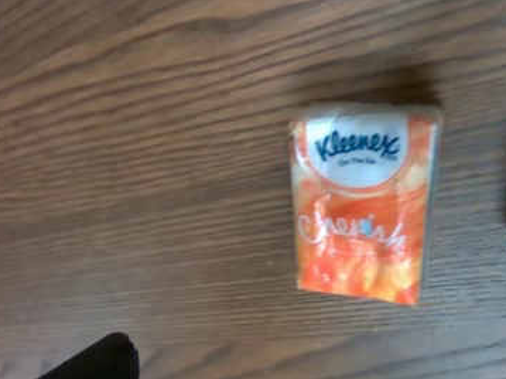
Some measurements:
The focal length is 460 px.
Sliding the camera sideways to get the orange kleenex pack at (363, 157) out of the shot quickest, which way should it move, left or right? left
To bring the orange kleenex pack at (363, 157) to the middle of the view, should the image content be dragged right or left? left
